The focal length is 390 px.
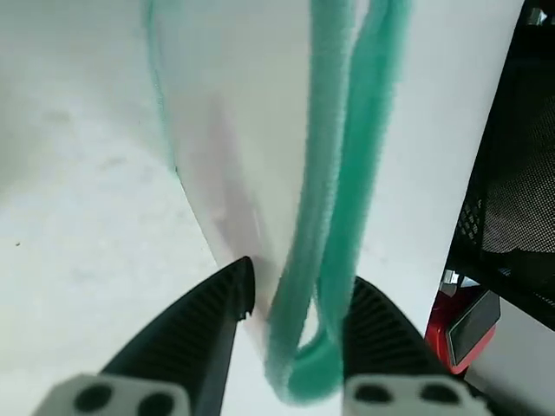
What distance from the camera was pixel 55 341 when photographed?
26.5 centimetres

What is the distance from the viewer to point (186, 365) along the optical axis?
0.279ft

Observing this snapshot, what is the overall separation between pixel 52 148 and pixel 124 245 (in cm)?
7.8

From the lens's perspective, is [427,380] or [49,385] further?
[49,385]

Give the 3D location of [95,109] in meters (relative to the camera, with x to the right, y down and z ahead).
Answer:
(-0.113, -0.058, 0.231)

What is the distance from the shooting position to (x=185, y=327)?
9.6cm

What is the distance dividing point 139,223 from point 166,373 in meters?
0.204

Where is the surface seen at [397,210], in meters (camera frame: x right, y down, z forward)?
(0.118, 0.002, 0.418)

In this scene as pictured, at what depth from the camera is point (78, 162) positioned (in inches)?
9.26

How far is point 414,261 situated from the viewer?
46.9 cm

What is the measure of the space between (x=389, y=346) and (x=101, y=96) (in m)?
0.216

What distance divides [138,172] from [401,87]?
24.3cm

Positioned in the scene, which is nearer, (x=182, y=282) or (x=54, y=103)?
(x=54, y=103)

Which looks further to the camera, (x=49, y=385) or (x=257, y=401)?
(x=257, y=401)

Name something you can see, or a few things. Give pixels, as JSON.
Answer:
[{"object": "pouch", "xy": [329, 173]}]

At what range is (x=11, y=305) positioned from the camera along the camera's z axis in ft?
0.794

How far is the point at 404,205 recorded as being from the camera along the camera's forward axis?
423mm

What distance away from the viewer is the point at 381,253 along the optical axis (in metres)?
0.430
